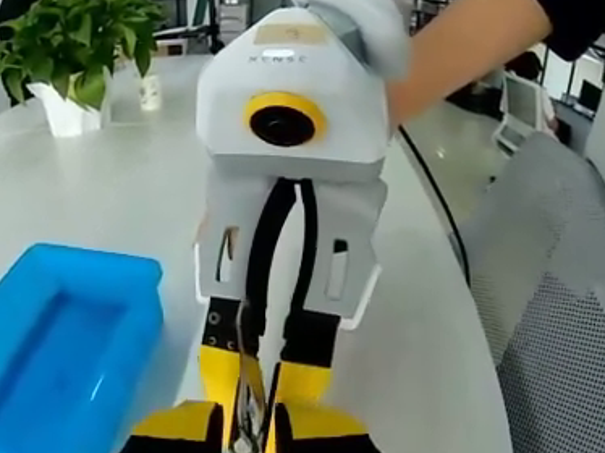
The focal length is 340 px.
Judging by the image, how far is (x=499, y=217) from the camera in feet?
1.068

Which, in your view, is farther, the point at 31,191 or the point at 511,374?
the point at 31,191

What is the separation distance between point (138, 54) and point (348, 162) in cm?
56.1

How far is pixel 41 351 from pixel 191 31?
190.1cm

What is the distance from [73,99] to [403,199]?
1.763 feet

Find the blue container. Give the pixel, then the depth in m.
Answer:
(46, 353), 0.184 m

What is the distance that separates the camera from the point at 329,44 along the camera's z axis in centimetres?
10.1

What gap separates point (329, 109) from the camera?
0.358 ft

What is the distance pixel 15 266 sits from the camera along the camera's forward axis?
0.183 metres

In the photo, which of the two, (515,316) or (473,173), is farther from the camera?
(473,173)

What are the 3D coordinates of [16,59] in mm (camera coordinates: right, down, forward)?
(-451, -295, 365)

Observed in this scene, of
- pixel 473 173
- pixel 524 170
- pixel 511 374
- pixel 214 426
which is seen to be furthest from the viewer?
pixel 473 173

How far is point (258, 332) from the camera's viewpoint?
0.465ft

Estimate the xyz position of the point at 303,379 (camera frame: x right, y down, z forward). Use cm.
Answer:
(0.2, 6.0, 12.6)

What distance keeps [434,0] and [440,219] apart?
6.307 meters

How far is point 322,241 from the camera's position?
146mm

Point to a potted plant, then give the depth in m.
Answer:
(70, 44), 0.399 m

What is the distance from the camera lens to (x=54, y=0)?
1.292ft

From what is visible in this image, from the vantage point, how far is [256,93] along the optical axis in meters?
0.104
